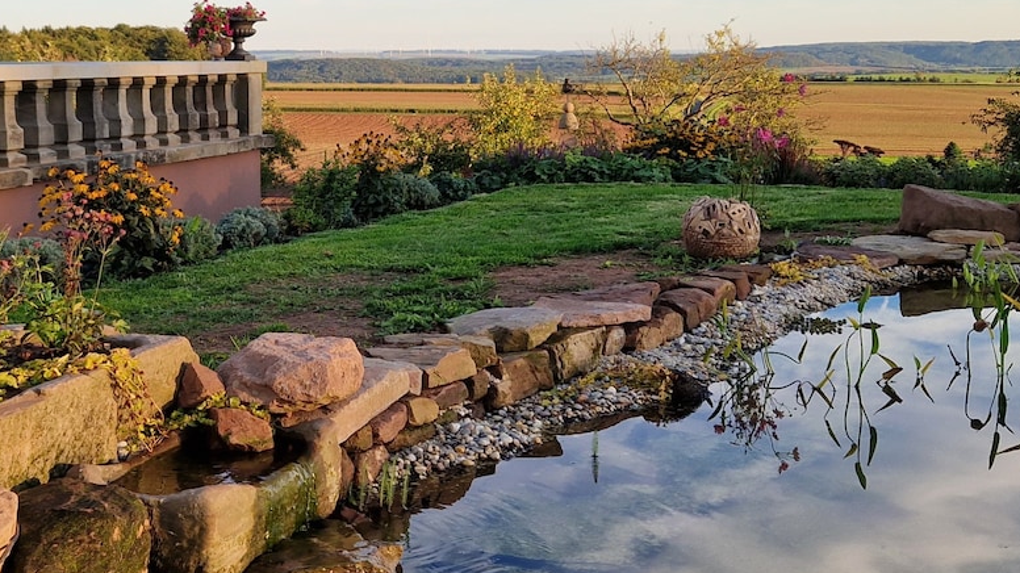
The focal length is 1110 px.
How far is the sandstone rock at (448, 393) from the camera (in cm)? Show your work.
Opposite edges: (421, 394), (466, 382)
Physical size ≈ 25.8 cm
Apparent size = √((466 − 421)² + (394 − 382)²) = 47 px
Distance = focal length × physical size ÷ apparent size = 1110 × 25.8 ÷ 47 = 609.3 cm
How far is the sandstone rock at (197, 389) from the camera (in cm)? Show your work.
Opposite edges: (175, 389), (225, 389)
Physical size ≈ 22.6 cm
Apparent size = 225 − 175 = 50 px
Distance = focal length × physical size ÷ apparent size = 1110 × 22.6 ÷ 50 = 501.7 cm
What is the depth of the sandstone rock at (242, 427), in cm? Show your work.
Opposite edges: (213, 429), (273, 429)
Physical size ≈ 26.9 cm
Apparent size = 273 − 213 = 60 px
Distance = focal length × physical size ÷ apparent size = 1110 × 26.9 ÷ 60 = 497.6 cm
